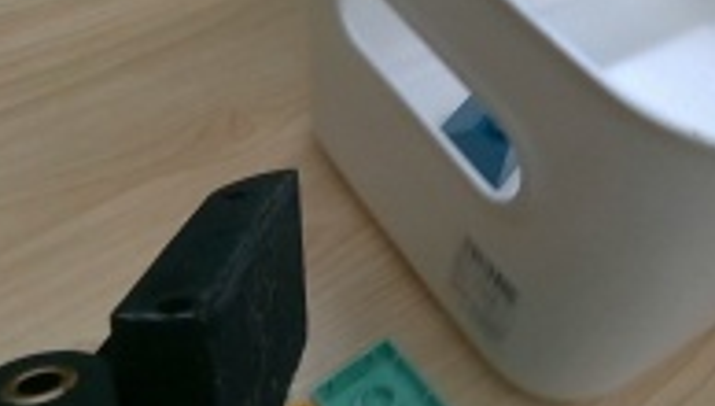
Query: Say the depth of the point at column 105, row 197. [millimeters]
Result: The depth is 308 mm.
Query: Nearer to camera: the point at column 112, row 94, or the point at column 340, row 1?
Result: Closer: the point at column 340, row 1
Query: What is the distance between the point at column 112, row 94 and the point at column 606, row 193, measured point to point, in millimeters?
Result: roughly 230 mm
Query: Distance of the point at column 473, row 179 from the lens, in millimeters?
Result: The camera is 215 mm from the point at column 473, row 179.
